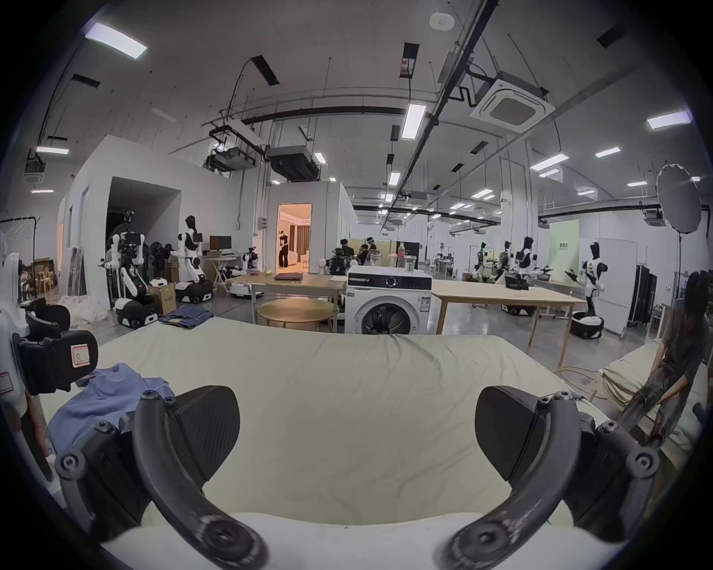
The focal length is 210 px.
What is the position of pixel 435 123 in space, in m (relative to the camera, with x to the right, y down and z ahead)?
(1.508, -3.093, 3.078)

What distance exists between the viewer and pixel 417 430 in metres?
0.426

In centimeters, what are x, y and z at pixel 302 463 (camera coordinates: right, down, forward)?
(-10.9, 36.2, 31.9)

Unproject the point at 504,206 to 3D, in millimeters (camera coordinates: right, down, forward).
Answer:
(4676, -2491, 5292)

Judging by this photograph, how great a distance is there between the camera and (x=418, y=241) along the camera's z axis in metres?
7.738

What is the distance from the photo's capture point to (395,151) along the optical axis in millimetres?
7167

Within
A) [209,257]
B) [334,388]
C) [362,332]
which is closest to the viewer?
[334,388]

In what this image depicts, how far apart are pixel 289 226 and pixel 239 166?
2.516 meters

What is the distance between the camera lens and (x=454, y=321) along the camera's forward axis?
3.235m

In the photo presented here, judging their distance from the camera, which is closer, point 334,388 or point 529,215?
point 334,388

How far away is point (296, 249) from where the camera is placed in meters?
6.563

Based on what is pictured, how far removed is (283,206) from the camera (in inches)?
248.17

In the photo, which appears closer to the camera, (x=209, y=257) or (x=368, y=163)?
(x=209, y=257)

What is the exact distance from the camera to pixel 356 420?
0.465m

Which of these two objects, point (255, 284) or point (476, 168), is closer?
point (255, 284)

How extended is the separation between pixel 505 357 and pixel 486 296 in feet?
2.276

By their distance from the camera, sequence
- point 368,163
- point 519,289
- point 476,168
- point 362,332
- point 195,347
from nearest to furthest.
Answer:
point 195,347 → point 362,332 → point 519,289 → point 476,168 → point 368,163

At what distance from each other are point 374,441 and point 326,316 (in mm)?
1395

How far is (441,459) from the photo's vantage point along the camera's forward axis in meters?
0.329

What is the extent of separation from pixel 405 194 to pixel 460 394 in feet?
26.929

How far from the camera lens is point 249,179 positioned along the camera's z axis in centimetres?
527.3

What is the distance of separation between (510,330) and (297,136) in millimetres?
8346

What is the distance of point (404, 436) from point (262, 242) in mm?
6604
